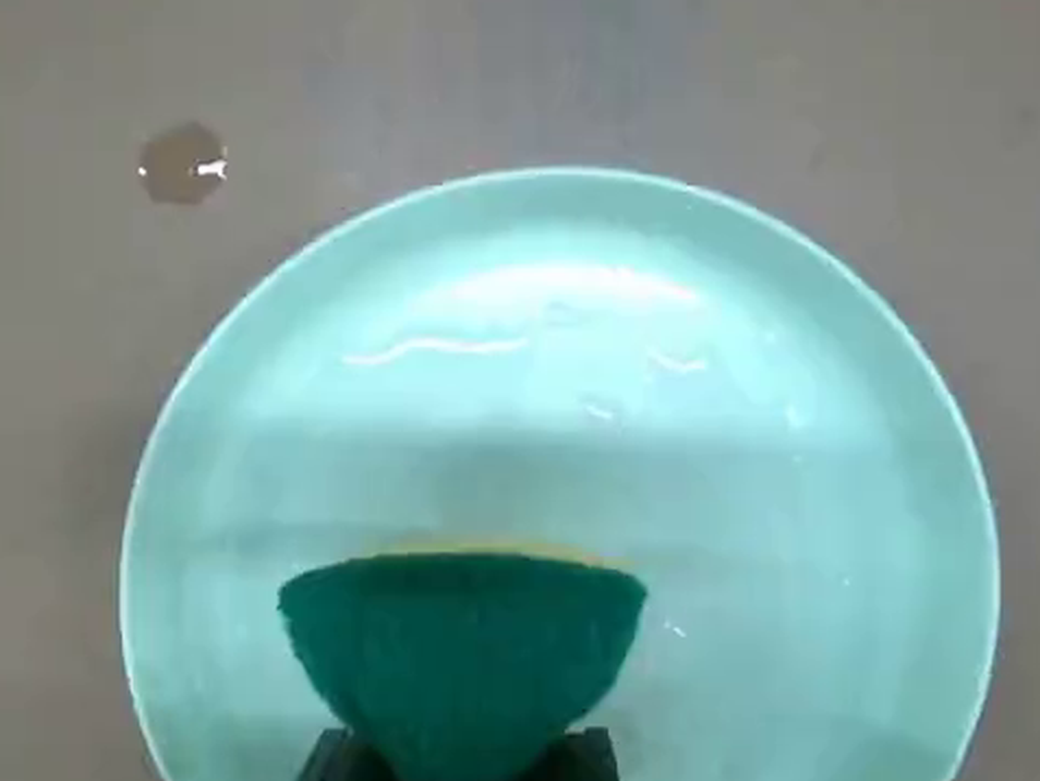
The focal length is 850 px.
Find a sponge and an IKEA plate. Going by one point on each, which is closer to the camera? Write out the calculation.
Sponge: pixel (463, 677), depth: about 12.7 cm
IKEA plate: pixel (796, 520), depth: about 18.7 cm
Compare the depths: 12.7 < 18.7
Closer: sponge
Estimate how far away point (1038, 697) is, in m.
0.197
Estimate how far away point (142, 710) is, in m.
0.179
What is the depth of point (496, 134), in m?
0.177
